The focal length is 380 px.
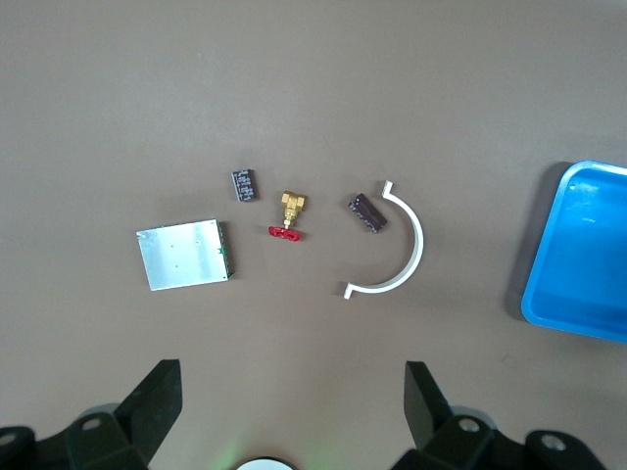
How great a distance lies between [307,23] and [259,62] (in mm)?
91

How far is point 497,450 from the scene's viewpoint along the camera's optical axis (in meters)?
0.10

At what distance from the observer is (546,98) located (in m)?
0.57

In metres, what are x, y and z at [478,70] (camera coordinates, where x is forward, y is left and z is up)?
(0.566, -0.243, 0.253)

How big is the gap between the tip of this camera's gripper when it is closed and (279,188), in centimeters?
47.0

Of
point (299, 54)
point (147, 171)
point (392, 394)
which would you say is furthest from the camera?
point (392, 394)

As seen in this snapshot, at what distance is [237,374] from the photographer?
26.46 inches

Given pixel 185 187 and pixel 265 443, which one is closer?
pixel 185 187

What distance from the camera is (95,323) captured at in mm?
664

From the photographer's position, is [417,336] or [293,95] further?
[417,336]

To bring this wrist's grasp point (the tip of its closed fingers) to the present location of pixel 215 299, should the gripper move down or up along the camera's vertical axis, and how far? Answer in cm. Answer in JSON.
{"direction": "down", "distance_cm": 4.0}

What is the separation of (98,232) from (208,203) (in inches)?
7.73

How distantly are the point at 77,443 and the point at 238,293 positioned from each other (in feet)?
1.81

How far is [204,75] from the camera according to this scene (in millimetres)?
581

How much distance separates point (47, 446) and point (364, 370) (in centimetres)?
60.4

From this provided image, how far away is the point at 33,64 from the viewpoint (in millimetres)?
587

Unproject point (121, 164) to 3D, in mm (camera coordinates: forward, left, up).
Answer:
(611, 315, 120)

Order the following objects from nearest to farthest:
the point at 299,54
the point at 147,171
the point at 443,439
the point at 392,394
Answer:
the point at 443,439
the point at 299,54
the point at 147,171
the point at 392,394

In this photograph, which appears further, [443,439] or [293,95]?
[293,95]

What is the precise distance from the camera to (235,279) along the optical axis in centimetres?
64.0

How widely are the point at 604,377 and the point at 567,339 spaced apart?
99 mm

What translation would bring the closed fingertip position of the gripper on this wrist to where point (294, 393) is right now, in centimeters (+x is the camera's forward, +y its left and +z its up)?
(51.0, 2.9, -21.2)

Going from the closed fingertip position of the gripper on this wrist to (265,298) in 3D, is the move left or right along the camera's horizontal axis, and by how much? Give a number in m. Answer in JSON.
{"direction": "left", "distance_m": 0.075}

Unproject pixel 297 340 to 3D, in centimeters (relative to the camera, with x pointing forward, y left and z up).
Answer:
(65.6, 3.3, -17.5)

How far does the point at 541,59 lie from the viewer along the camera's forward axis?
1.835 feet

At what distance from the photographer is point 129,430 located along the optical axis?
11.4 cm

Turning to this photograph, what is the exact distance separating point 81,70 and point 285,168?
35.1cm
